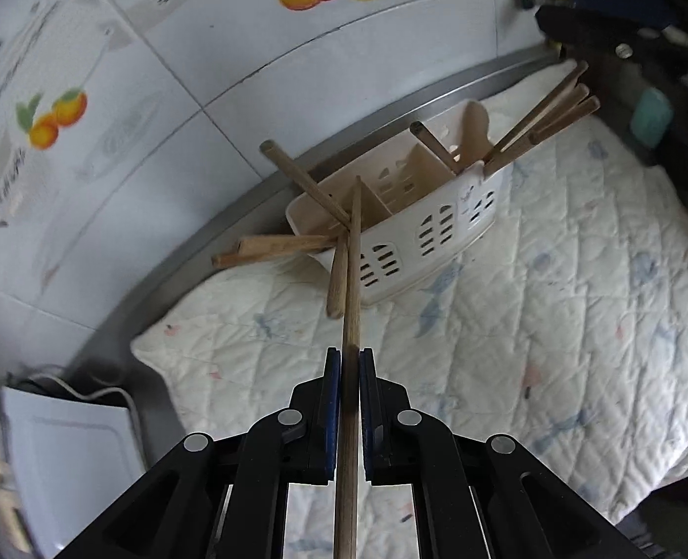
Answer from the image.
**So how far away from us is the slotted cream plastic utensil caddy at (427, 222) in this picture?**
0.232 m

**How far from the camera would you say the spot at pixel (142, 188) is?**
0.232 m

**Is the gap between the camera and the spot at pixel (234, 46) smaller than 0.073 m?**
no

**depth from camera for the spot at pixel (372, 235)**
0.215 m

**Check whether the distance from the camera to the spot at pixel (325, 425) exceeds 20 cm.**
no

